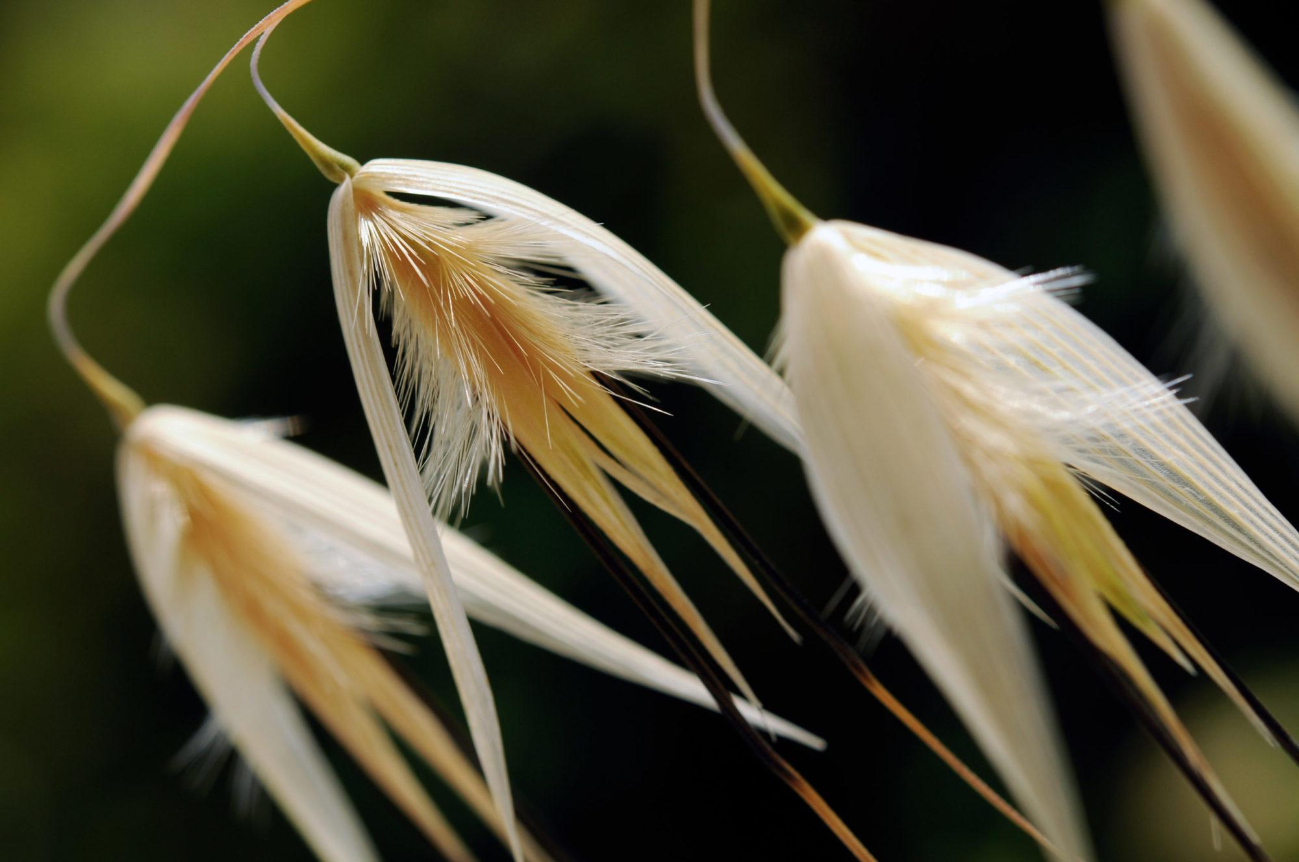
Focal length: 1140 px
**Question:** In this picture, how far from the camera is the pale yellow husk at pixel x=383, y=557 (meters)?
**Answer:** 0.034

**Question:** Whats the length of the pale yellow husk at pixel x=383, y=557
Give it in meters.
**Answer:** 0.023

